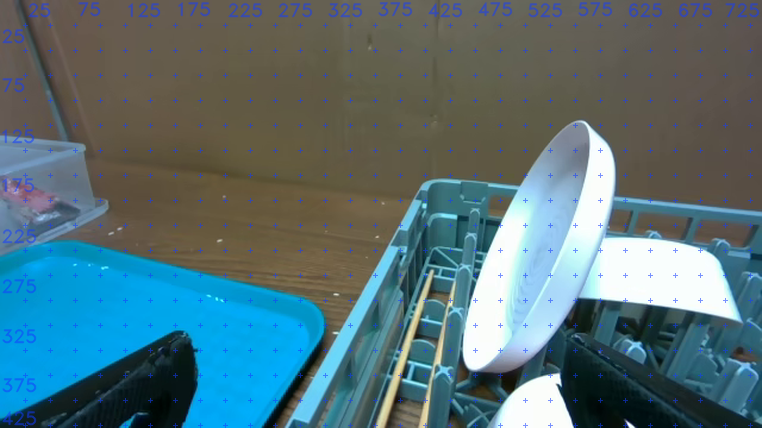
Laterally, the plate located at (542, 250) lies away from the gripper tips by 12.3 centimeters right.
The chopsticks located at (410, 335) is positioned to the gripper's right.
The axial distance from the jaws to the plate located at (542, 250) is 18.1 centimeters.
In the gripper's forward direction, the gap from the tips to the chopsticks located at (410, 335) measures 18.0 centimeters.
